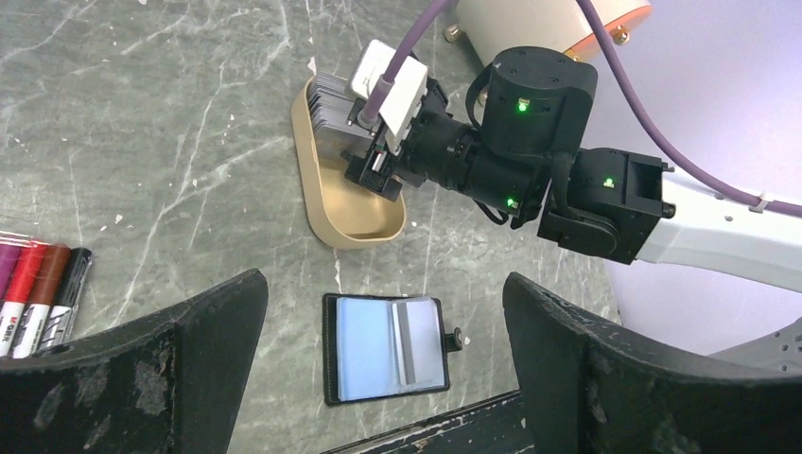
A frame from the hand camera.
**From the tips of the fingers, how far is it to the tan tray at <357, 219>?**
31.2 centimeters

